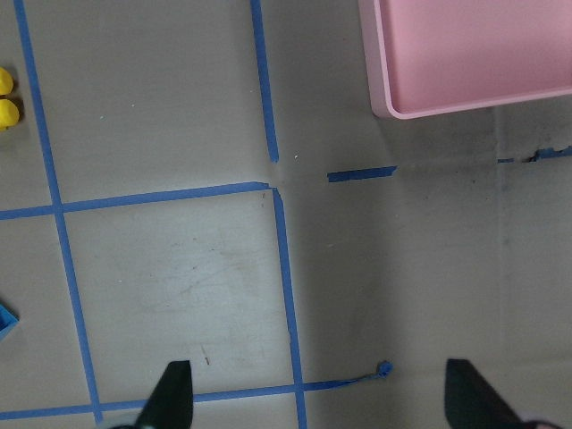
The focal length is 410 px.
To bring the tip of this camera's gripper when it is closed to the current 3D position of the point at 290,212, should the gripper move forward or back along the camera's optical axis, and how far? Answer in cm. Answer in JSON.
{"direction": "forward", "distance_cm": 29.1}

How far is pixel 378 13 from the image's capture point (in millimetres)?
350

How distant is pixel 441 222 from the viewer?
453 mm

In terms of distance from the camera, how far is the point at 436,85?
428 millimetres

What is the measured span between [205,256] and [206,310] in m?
0.062

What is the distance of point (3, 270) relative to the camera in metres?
0.459

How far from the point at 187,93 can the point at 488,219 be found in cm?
35.0

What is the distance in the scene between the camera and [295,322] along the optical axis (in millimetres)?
469

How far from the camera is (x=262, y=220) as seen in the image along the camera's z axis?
45.2cm

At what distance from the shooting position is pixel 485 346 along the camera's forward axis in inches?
18.68

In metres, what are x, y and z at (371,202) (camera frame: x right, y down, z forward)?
(0.090, -0.015, 0.449)

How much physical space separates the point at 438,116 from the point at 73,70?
0.383 meters

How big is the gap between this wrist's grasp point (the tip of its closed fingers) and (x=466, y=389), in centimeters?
5.4

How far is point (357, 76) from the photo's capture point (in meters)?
0.429

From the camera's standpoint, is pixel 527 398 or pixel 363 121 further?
pixel 527 398

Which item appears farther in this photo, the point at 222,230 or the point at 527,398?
the point at 527,398

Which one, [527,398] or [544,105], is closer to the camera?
[544,105]

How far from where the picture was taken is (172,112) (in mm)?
435

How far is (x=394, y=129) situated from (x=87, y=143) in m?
0.326

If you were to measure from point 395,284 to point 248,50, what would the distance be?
0.297 metres

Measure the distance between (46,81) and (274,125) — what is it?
24.1 centimetres

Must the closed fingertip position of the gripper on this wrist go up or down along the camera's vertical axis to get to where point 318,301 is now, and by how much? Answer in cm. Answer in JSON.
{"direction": "down", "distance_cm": 3.9}

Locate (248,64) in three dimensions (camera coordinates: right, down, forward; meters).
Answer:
(-0.041, -0.156, 0.428)

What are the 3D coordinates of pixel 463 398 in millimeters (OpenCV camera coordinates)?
(55, 57, 130)

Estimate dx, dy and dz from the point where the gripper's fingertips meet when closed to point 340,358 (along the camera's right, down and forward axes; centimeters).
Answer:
(4.8, 10.6, 31.6)
